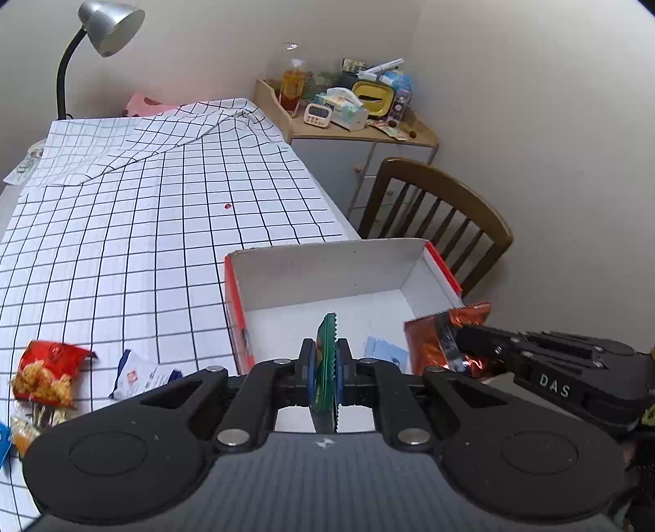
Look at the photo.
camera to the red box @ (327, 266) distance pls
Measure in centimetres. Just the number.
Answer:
39.1
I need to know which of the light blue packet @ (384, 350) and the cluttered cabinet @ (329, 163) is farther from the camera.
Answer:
cluttered cabinet
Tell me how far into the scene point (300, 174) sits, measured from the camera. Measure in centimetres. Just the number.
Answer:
67.0
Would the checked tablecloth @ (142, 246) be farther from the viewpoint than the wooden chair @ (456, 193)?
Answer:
no
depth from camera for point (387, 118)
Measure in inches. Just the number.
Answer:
41.0
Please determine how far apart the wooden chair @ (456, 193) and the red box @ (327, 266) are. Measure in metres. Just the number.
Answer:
0.612
